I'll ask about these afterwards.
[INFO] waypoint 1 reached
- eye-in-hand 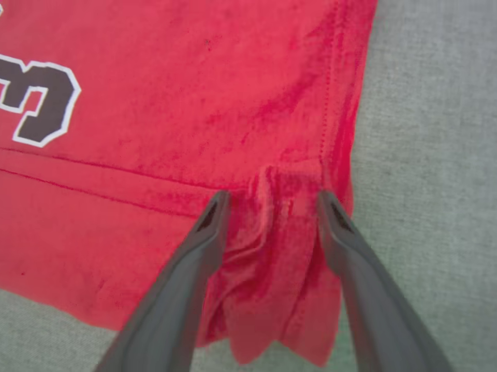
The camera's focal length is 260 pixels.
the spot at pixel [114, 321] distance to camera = 4.4 in
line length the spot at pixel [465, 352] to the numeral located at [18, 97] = 9.9 in
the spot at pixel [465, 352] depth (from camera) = 3.8 in
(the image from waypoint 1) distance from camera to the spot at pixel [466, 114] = 4.2 in
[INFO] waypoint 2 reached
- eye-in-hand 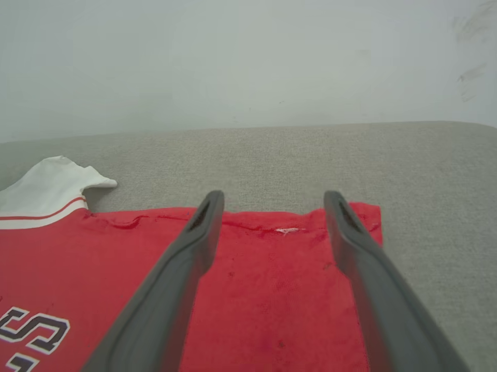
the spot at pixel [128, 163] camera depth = 14.0 in
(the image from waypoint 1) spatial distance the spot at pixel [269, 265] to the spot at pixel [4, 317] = 5.7 in
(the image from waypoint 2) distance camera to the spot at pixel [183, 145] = 15.1 in
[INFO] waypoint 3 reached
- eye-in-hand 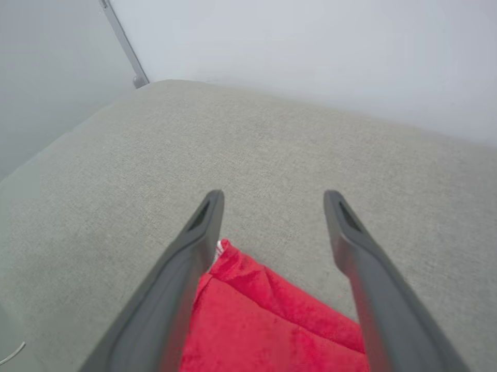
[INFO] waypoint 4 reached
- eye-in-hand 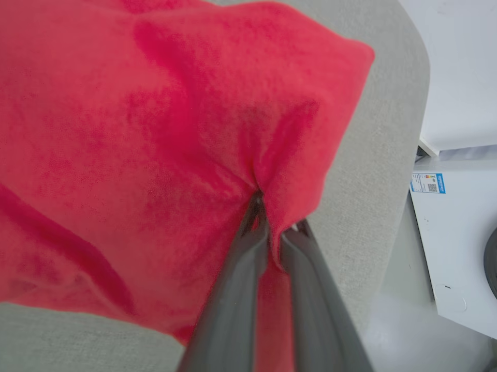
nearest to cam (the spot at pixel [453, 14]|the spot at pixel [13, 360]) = the spot at pixel [13, 360]
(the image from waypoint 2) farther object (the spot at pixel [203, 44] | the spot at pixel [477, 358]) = the spot at pixel [203, 44]
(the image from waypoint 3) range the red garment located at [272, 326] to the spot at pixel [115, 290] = 7.1 in
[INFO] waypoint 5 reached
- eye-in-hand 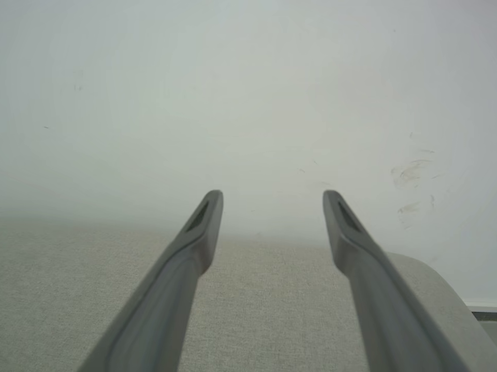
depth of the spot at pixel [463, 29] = 15.9 in
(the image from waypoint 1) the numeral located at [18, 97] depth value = 5.7 in
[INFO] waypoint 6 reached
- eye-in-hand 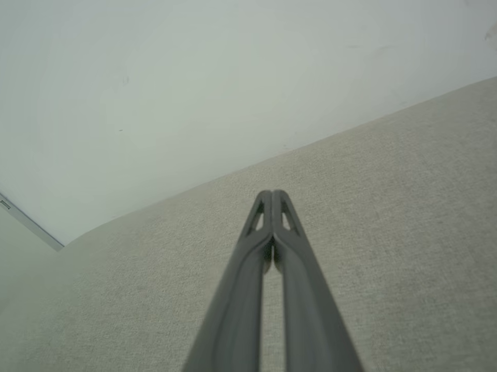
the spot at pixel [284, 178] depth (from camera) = 14.9 in
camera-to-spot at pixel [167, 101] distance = 24.9 in
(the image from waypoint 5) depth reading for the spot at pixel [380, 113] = 19.4 in
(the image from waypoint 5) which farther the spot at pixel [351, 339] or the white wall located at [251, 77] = the white wall located at [251, 77]
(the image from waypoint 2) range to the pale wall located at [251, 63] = 19.9 in
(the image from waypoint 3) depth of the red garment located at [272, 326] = 8.1 in
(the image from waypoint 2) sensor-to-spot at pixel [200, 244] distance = 3.3 in
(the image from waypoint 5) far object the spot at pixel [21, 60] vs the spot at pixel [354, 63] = the spot at pixel [21, 60]
